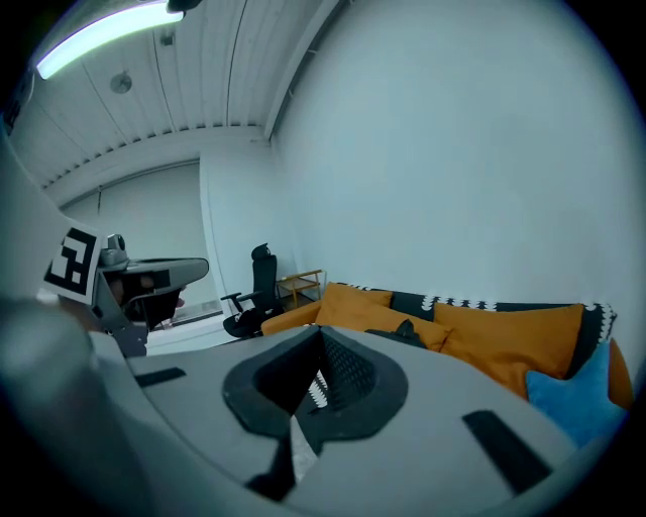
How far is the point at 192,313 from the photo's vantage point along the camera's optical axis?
149.2 cm

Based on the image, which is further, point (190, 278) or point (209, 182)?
point (209, 182)

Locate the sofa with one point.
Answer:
(505, 339)

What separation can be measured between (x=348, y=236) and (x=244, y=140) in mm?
1983

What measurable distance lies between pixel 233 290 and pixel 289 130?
193.0 centimetres

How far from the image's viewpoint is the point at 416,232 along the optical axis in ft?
2.011

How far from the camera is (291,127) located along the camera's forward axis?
1.338 m

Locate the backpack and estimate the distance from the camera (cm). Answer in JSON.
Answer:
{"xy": [406, 330], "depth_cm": 38.3}

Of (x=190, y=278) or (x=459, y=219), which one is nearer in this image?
(x=190, y=278)

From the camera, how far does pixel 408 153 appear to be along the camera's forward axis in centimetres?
54.1

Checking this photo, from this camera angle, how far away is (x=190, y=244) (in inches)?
59.61

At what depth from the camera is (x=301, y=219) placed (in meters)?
1.559

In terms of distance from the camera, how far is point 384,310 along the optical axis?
1.943 ft

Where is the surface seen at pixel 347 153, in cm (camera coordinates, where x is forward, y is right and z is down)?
(83.7, 15.7, -62.6)

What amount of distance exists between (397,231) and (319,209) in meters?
0.716

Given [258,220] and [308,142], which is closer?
[308,142]

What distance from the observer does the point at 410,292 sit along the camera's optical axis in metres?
0.692

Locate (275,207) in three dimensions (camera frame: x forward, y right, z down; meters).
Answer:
(1.834, -0.600, -0.601)

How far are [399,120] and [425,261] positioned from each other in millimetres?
651
